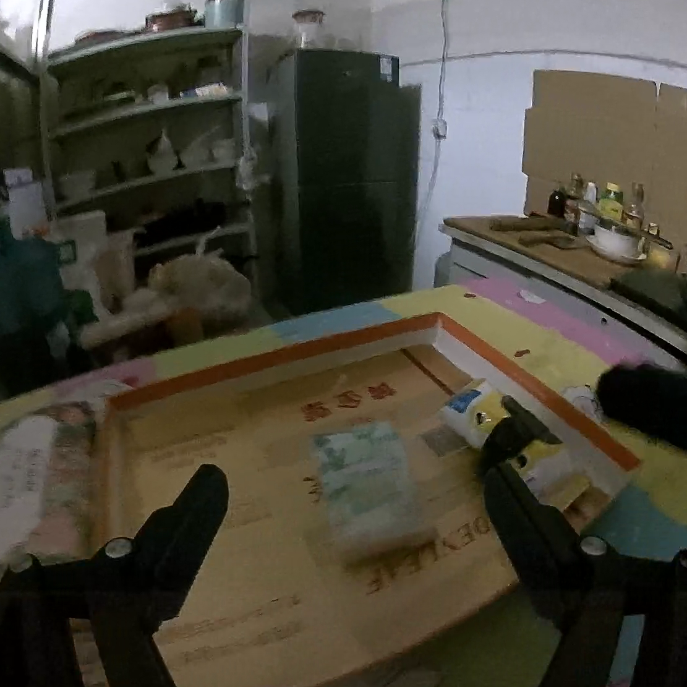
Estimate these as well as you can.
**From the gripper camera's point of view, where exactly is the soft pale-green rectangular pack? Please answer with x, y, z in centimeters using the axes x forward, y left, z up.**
(19.1, -0.4, -6.1)

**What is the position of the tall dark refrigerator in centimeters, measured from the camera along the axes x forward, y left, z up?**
(172.4, 5.6, 90.5)

